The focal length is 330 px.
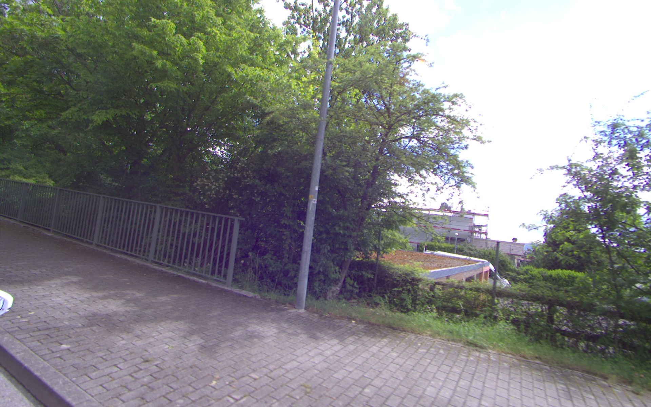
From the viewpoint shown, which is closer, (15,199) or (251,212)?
(251,212)

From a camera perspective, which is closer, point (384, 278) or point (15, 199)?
point (384, 278)

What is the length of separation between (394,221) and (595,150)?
329cm

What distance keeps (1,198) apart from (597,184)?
1466 cm

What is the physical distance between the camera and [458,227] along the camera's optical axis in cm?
4003

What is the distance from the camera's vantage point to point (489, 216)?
3845cm

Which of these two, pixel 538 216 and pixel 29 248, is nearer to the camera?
pixel 538 216

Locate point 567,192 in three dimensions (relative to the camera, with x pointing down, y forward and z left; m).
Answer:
(-0.28, 4.99, -3.58)

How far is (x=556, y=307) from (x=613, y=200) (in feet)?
5.78

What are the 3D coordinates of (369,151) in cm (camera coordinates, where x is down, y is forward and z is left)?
(-106, 603, -77)

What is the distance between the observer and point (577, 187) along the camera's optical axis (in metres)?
5.03

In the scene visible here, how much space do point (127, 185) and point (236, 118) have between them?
3.99 metres

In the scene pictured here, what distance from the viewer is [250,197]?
21.8 feet

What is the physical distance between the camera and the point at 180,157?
8655 millimetres

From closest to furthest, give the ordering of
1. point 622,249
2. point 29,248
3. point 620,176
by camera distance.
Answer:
point 620,176 < point 622,249 < point 29,248

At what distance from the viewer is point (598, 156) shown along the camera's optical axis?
17.3 ft

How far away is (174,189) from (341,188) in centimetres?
441

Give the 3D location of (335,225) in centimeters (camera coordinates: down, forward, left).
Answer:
(23, 611, -15)

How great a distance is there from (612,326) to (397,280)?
11.3 ft

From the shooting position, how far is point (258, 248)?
807 centimetres

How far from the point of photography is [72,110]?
6.37 meters

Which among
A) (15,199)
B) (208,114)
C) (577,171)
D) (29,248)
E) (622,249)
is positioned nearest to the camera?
(622,249)

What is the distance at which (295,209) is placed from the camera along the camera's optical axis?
6176 millimetres
